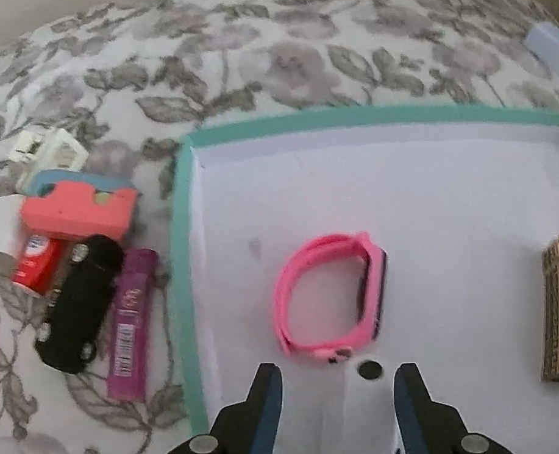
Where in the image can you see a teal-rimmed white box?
(380, 113)

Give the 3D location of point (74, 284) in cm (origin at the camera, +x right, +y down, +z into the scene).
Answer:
(-10.7, 2.5, 17.1)

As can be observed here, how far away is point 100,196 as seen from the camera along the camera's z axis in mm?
201

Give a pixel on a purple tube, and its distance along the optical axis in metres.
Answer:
[131, 326], 0.176 metres

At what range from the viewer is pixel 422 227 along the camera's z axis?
0.650 feet

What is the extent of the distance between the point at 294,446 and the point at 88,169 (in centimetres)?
22.1

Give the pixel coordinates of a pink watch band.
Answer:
(331, 293)

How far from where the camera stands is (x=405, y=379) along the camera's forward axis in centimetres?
9.9

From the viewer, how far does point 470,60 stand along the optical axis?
0.277 metres

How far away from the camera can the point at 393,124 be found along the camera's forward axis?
0.710 ft

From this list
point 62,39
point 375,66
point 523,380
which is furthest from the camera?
point 62,39

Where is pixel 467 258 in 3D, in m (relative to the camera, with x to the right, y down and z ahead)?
(0.103, 0.016, 0.188)

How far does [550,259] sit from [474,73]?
0.178 metres

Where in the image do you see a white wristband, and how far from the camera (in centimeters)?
(367, 409), 11.8 centimeters

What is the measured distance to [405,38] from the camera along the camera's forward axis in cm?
29.1

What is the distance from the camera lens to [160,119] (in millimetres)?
256

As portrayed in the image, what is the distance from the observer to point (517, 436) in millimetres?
139

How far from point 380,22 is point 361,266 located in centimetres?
24.7

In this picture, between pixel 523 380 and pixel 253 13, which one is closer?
pixel 523 380

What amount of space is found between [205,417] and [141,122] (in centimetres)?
20.7

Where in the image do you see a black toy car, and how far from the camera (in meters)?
(78,311), 0.171 meters

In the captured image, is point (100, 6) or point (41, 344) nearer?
point (41, 344)
